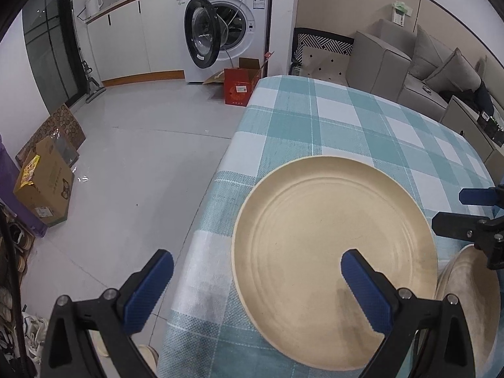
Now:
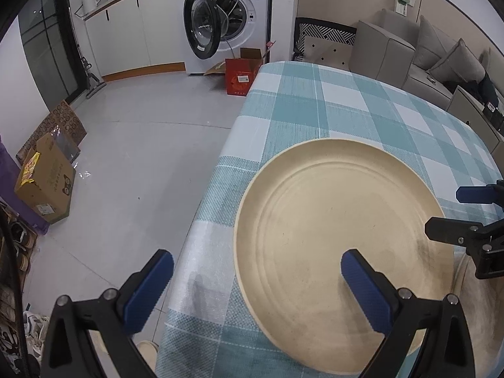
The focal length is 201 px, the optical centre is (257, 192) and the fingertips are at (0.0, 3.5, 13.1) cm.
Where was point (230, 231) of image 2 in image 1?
[228, 241]
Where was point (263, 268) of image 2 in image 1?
[258, 274]
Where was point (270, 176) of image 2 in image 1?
[265, 190]
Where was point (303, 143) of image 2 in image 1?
[297, 160]
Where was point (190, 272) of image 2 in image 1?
[191, 278]
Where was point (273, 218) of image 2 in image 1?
[268, 228]
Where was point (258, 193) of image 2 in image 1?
[254, 206]
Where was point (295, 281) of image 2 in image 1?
[288, 285]
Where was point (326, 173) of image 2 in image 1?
[318, 187]
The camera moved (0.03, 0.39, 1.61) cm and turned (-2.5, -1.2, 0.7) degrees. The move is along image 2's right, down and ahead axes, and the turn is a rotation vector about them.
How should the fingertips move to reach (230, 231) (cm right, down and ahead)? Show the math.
Same point in image 1: (228, 241)
Lens distortion: small
With the camera's turn undone = (228, 241) rotated by (2.5, 1.2, -0.7) degrees = (233, 232)
Shift in x = 233 − 230 = 3 px, too small to triangulate
Depth ≈ 15.6 cm
Right of the camera = (x − centre x) × depth / focal length = (230 − 257) × 15.6 / 201 = -2.1 cm
Down from the camera = (y − centre y) × depth / focal length = (231 − 192) × 15.6 / 201 = 3.0 cm
Offset = (right, down, depth) − fingertips = (-2.1, 3.0, 15.6) − (0.0, 3.5, 13.1) = (-2.1, -0.5, 2.5) cm
Between the fingers? no
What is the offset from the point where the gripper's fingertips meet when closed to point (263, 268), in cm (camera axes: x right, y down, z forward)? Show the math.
Same point in image 1: (258, 274)
Lens distortion: small
With the camera's turn undone = (258, 274) rotated by (2.5, 1.2, -0.7) degrees = (263, 264)
Shift in y = 264 − 268 = -4 px, too small to triangulate
Depth ≈ 13.1 cm
Right of the camera ≈ 0.4 cm
Down from the camera ≈ 5.2 cm
Offset = (right, down, depth) − fingertips = (0.4, 5.2, 13.1) − (0.0, 3.5, 13.1) = (0.4, 1.7, 0.0) cm
Between the fingers? maybe
